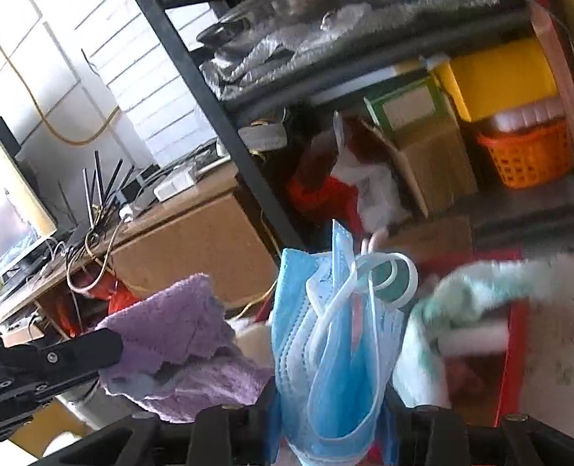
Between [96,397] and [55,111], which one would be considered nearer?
[96,397]

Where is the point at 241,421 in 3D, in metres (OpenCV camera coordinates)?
(-0.011, 0.044, 0.089)

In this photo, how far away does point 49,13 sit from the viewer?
961 millimetres

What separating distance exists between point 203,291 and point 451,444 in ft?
0.546

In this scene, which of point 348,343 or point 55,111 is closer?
point 348,343

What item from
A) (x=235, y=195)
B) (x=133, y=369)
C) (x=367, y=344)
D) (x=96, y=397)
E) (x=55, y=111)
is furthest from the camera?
(x=55, y=111)

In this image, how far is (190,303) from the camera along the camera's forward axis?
0.689 ft

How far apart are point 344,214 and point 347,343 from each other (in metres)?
0.722

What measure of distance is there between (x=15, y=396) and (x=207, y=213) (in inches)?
26.09

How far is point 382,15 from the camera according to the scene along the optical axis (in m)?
0.511

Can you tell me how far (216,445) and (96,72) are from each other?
3.906ft

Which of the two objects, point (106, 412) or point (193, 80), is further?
point (193, 80)

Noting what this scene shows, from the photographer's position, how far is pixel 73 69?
3.519 ft

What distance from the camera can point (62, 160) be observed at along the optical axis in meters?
1.201

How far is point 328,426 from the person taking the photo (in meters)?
0.107

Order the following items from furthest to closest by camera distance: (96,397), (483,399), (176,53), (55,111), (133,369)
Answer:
(55,111) > (176,53) > (96,397) > (483,399) > (133,369)

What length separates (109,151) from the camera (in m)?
1.198

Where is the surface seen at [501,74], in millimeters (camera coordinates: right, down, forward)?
(339, -272, 570)

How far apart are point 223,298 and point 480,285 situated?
27.11 inches

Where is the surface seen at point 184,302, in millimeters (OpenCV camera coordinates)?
(-54, 35, 209)

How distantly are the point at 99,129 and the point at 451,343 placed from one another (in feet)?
3.954

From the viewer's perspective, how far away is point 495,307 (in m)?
0.282

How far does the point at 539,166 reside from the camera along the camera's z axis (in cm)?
66.5
